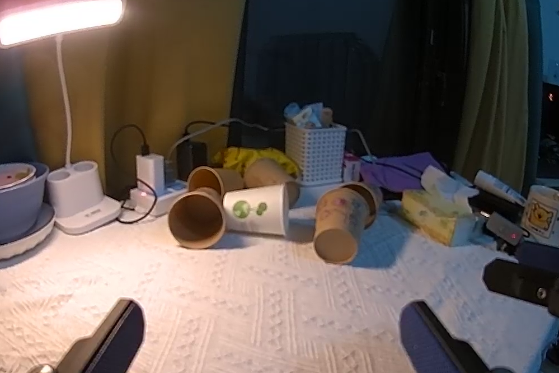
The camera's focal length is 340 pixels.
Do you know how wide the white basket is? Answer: 11.6 centimetres
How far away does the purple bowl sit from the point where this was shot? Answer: 33.5 centimetres
